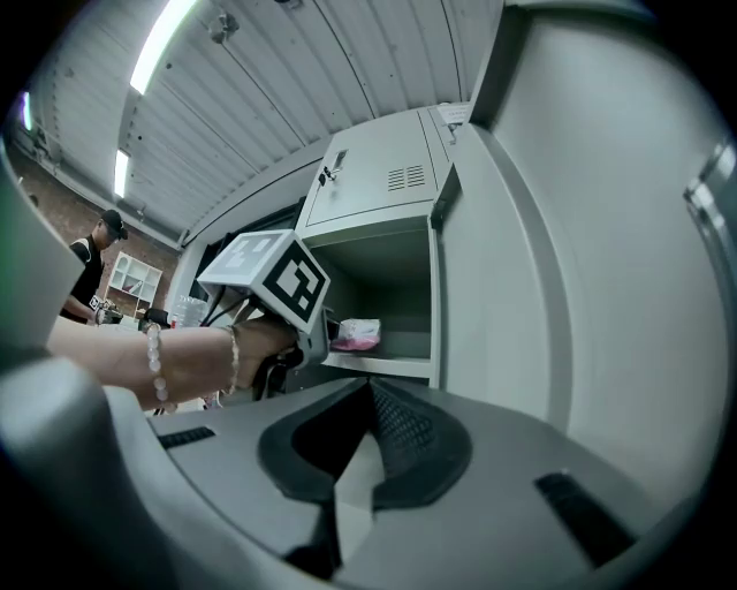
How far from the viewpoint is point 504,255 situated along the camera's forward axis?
80 millimetres

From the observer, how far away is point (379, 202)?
0.279 meters

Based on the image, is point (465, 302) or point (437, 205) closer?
point (465, 302)

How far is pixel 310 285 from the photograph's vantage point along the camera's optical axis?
143 millimetres

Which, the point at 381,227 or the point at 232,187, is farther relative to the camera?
the point at 232,187

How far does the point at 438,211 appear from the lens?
208 mm

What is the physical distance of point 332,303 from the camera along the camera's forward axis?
46.5cm

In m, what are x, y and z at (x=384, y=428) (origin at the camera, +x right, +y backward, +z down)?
(0.009, -0.084, 0.077)

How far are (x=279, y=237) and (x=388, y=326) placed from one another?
1.768 feet

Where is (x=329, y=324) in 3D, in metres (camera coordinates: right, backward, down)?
(-0.044, -0.197, 0.037)

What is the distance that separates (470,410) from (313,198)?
17.14 inches

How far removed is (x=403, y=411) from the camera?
0.233 ft

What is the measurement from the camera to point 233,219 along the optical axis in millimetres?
1963

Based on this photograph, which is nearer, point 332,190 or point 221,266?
point 221,266

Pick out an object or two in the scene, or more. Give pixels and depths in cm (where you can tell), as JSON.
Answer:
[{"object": "person", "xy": [92, 264]}, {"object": "packet", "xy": [357, 335], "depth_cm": 28.6}]

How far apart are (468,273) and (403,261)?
0.255 metres

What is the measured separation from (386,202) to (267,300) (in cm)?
25.1

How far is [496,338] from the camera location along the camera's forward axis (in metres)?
0.084
